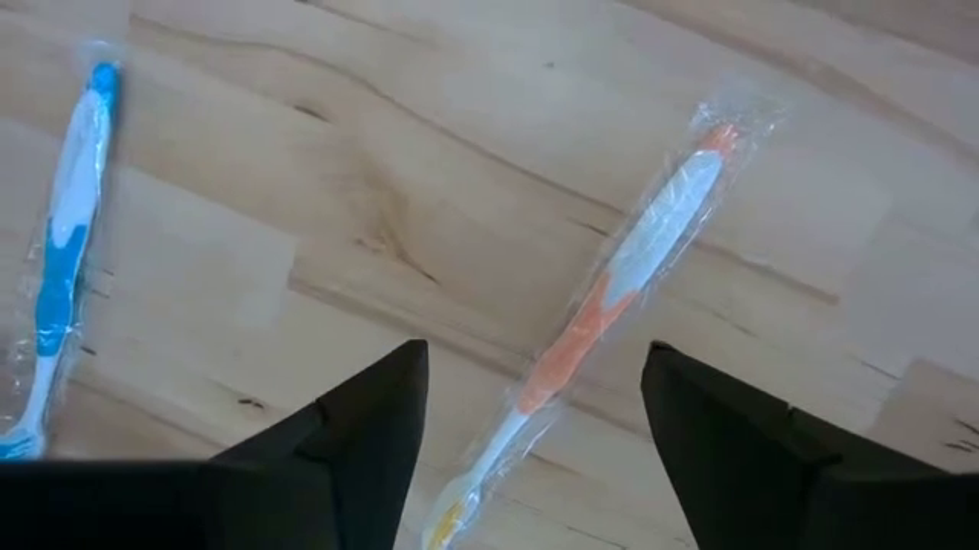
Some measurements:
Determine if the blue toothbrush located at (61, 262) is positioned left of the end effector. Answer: yes
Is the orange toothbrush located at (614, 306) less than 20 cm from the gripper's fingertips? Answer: yes
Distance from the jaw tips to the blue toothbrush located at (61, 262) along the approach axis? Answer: Looking down the gripper's axis, the fingertips are behind the blue toothbrush located at (61, 262) by 9.1 cm.
